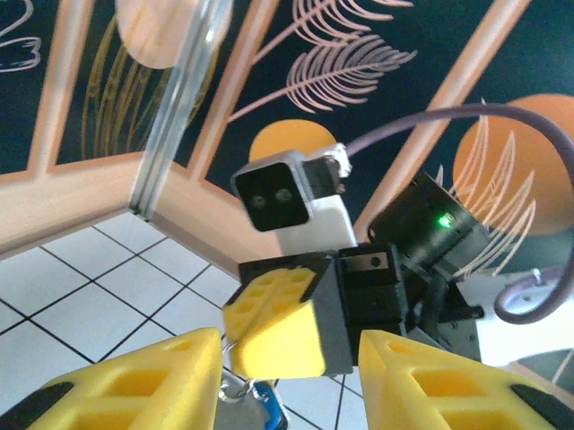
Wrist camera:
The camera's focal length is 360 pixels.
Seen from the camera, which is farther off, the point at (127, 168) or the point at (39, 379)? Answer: My answer is the point at (127, 168).
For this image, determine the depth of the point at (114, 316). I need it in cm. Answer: It's 47.3 centimetres away.
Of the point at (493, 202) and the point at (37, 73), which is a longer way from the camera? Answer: My answer is the point at (493, 202).
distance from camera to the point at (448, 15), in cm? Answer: The depth is 54.1 centimetres.
